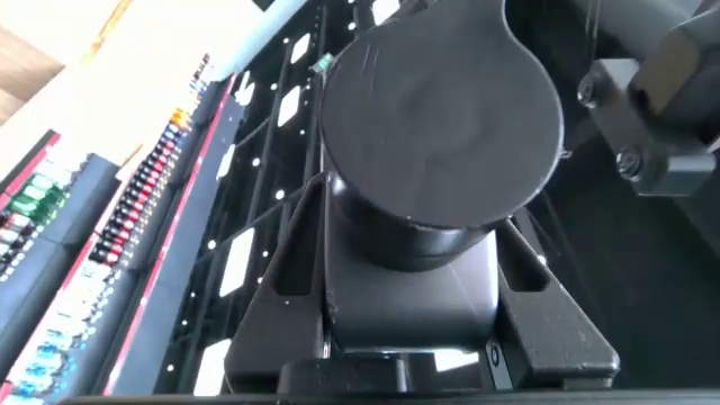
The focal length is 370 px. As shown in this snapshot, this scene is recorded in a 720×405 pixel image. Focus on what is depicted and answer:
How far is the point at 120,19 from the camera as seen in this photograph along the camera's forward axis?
689 millimetres

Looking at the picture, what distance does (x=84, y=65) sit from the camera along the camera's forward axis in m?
0.705
